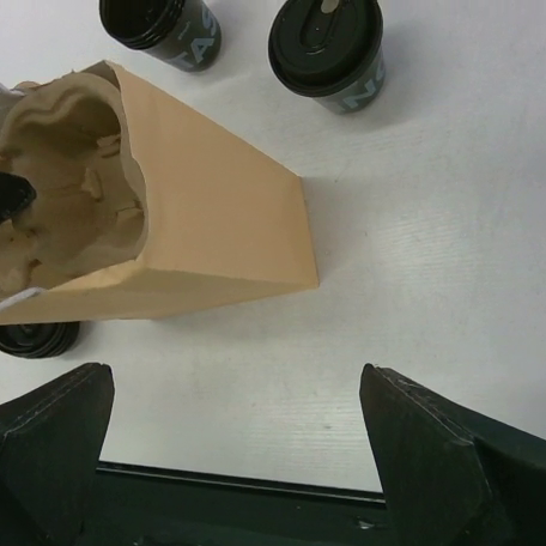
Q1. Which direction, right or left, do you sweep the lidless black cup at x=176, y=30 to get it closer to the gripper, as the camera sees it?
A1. Right.

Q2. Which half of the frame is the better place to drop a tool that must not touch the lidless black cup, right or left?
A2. Right.

